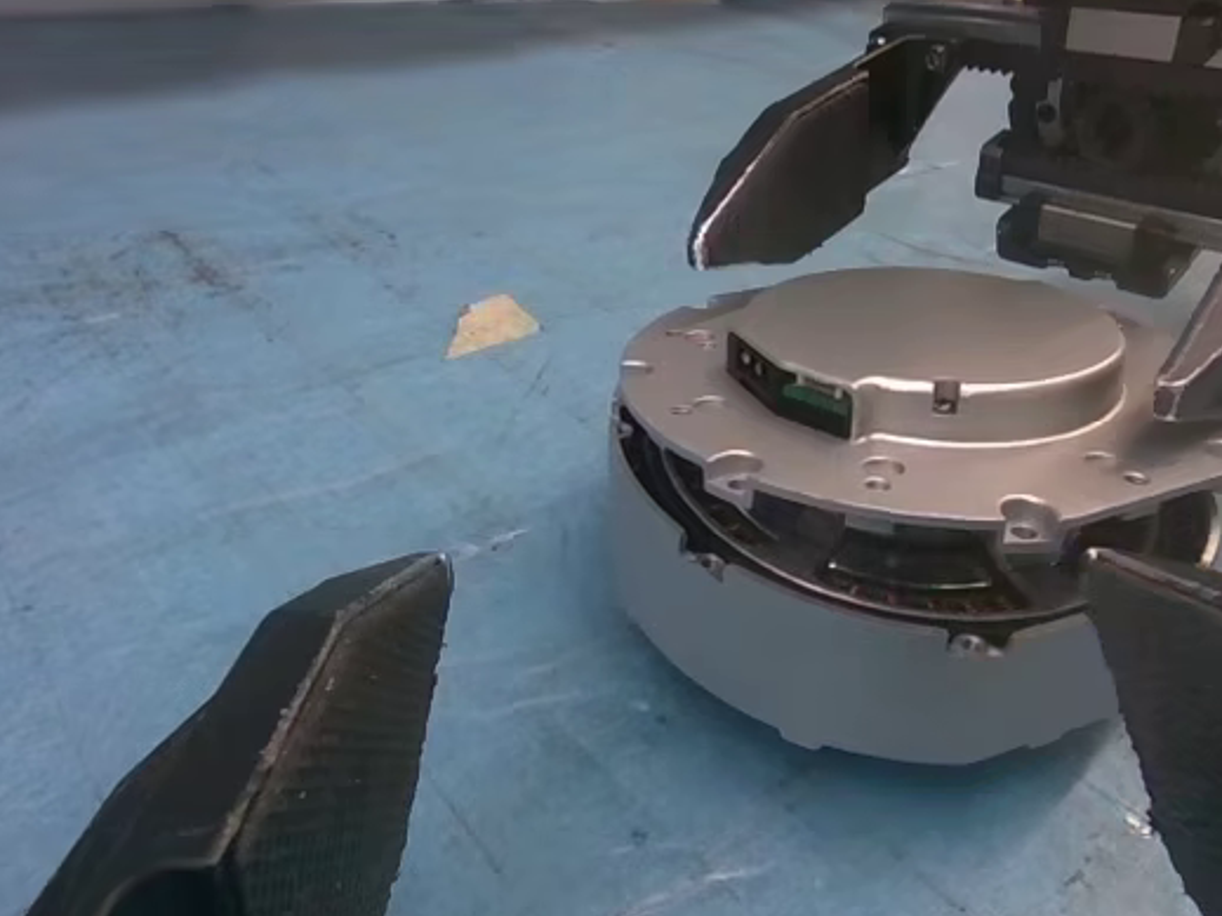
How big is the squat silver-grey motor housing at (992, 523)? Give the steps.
Actual size: about 8.5 cm
Edges: (614, 474), (1211, 552)
Size in pixels = sqrt((1211 - 614)^2 + (552 - 474)^2) = 602 px
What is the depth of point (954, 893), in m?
0.120
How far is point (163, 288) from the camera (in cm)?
25.5
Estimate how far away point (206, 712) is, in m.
0.069
